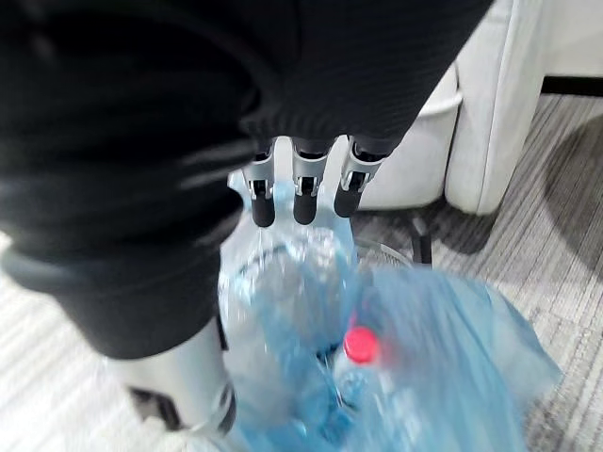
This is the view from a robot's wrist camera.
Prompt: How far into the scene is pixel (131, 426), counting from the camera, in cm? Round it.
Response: 45 centimetres.

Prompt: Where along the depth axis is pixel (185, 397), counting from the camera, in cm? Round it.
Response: 8 centimetres.

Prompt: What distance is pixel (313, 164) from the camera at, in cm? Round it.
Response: 14 centimetres.

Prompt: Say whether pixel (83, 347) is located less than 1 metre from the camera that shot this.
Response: Yes.

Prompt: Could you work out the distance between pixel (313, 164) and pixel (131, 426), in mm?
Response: 531 millimetres.

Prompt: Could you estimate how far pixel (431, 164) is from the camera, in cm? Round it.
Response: 35 centimetres.

